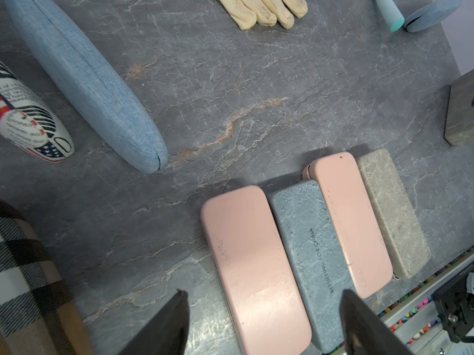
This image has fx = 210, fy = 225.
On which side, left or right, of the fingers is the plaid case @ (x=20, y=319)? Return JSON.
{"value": "left"}
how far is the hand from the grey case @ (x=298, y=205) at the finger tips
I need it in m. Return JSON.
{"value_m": 0.142}
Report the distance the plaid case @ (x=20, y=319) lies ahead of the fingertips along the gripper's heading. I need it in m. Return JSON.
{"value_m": 0.012}
